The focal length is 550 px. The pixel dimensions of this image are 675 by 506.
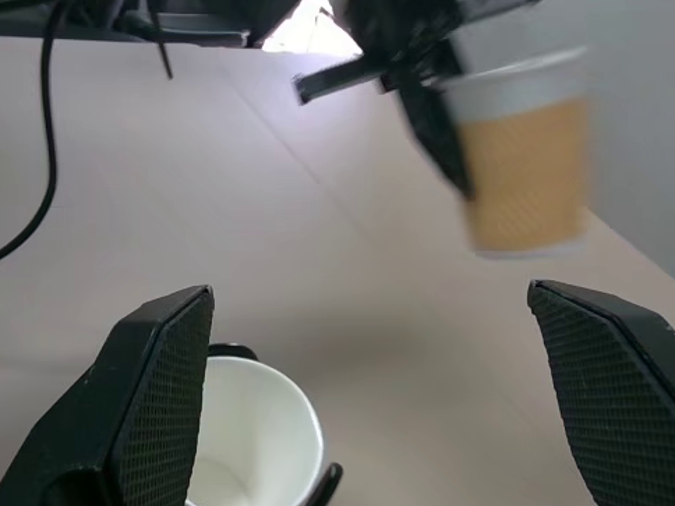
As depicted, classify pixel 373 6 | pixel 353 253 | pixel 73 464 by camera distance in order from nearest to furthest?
pixel 73 464 → pixel 373 6 → pixel 353 253

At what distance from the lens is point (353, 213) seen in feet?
1.89

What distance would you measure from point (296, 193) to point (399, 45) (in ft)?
1.08

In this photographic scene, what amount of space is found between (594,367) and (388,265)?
0.44 m

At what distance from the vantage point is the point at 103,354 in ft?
0.24

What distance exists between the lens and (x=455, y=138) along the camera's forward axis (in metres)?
0.25

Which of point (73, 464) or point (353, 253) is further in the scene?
point (353, 253)

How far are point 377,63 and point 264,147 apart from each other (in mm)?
370

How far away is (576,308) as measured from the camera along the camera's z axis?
9.0 centimetres

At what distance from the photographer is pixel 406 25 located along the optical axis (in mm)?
251

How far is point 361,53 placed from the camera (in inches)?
10.59

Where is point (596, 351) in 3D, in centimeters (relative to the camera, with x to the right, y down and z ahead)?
(3.8, 1.5, 8.3)

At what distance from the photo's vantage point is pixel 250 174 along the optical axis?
570 millimetres

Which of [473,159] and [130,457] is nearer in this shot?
[130,457]

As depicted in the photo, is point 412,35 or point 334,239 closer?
point 412,35

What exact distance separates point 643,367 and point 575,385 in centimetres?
1.9

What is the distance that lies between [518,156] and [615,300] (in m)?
0.17

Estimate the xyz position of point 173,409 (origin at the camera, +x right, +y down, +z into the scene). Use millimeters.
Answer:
(-24, 22, 79)

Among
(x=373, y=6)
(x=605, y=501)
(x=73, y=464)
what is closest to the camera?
(x=73, y=464)

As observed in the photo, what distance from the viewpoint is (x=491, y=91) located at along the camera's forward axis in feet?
0.78

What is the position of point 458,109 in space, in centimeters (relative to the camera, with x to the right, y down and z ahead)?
(5.4, -6.4, 24.6)

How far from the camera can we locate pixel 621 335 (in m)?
0.08

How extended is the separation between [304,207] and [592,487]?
0.48m
